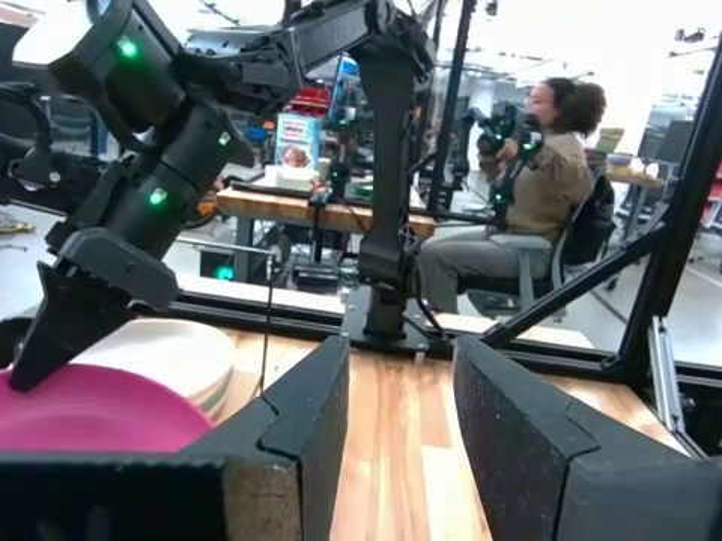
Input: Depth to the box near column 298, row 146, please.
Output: 82.1 inches
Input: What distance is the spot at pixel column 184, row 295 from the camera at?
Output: 30.4 inches
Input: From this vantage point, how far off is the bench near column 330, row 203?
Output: 71.8 inches
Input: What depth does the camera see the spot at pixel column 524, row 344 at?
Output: 29.9 inches
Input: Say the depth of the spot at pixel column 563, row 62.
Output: 170.9 inches
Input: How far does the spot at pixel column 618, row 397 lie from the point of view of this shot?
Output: 26.7 inches
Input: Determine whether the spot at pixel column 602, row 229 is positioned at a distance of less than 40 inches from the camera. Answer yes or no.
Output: no
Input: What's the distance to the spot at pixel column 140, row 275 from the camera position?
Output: 10.3 inches
